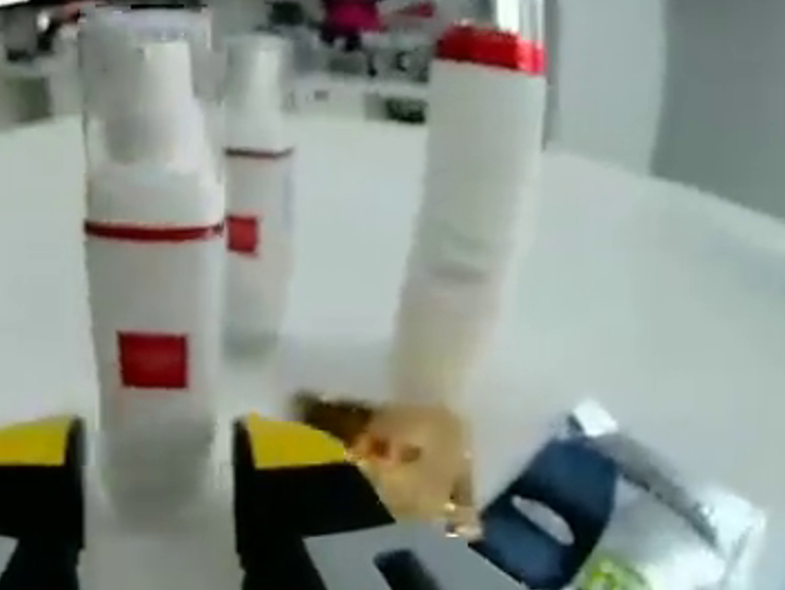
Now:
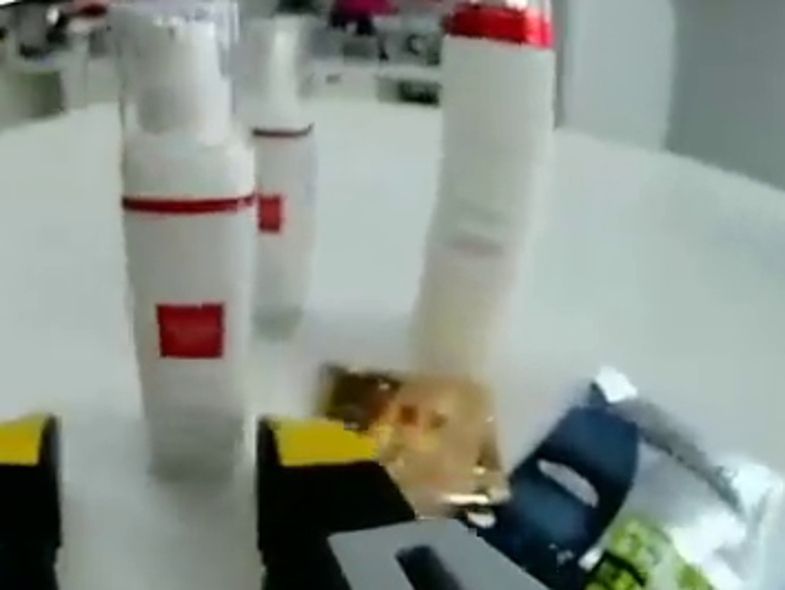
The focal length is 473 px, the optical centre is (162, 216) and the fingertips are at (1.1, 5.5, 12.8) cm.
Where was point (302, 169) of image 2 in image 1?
[281, 193]
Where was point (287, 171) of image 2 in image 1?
[265, 193]
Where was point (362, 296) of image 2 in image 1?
[340, 320]
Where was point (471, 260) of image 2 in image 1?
[452, 288]
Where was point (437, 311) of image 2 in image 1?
[417, 339]
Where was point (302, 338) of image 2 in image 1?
[277, 363]
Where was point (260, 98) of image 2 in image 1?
[240, 117]
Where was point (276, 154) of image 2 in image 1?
[254, 175]
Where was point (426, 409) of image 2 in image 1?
[399, 442]
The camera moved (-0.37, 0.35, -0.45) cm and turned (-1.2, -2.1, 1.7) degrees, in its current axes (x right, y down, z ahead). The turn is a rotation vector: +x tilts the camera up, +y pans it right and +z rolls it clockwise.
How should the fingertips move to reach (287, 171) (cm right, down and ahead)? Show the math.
Match in image 1: (265, 193)
Lens distortion: small
Corrected for the turn = (265, 193) rotated by (1.2, 2.1, -1.7) degrees = (283, 179)
Shift in y = 179 − 171 = 8 px, too small to triangulate
Depth by eye ≈ 16.2 cm
Right of the camera = (x − centre x) × depth ÷ focal length = (287 − 162) × 16.2 ÷ 473 = 4.3 cm
Down from the camera = (y − centre y) × depth ÷ focal length = (171 − 216) × 16.2 ÷ 473 = -1.5 cm
Offset = (right, down, depth) − fingertips = (4.3, -1.5, 16.2) − (1.1, 5.5, 12.8) = (3.2, -7.0, 3.4) cm
Between the fingers? no
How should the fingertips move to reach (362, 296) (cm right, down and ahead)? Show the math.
Match in image 1: (340, 320)
Lens distortion: too large to triangulate
Depth by eye ≈ 20.7 cm
Right of the camera ≈ 9.4 cm
Down from the camera ≈ 3.8 cm
Offset = (right, down, depth) − fingertips = (9.4, 3.8, 20.7) − (1.1, 5.5, 12.8) = (8.3, -1.7, 7.9) cm
Between the fingers? no
